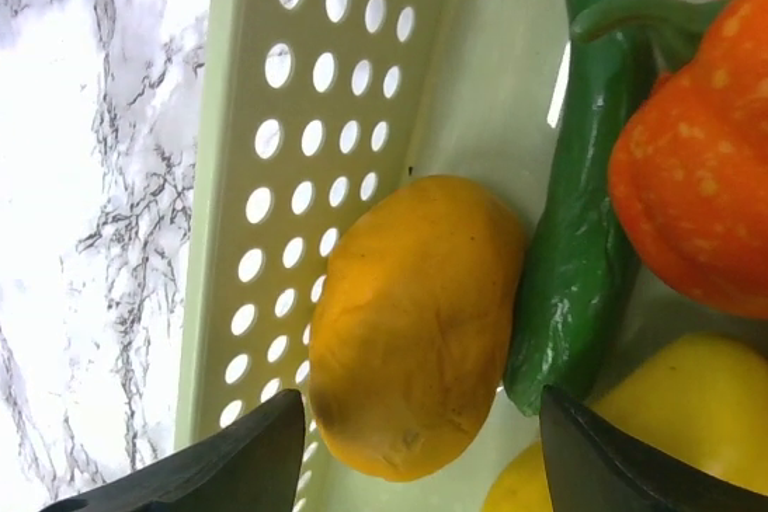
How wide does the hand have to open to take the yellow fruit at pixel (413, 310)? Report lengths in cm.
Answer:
Approximately 5.1 cm.
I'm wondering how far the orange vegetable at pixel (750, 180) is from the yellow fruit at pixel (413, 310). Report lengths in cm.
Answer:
roughly 7.3 cm
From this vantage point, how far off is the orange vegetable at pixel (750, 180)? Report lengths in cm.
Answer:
8.6 cm.
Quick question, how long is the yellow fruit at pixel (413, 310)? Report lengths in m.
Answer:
Maybe 0.081 m.
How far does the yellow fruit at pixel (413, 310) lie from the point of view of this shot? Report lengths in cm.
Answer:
13.0 cm from the camera.
